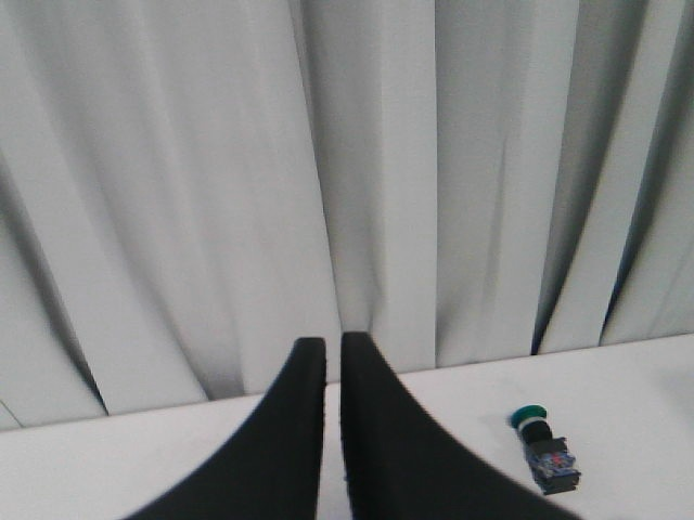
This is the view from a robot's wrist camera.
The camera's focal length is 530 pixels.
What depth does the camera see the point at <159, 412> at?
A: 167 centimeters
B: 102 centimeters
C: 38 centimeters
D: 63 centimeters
D
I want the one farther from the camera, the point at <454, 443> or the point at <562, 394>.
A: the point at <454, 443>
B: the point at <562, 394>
B
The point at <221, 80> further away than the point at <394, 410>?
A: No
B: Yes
B
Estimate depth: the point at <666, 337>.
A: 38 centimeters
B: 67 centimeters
B
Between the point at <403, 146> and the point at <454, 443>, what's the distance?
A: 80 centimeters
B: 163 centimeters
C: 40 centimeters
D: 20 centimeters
C
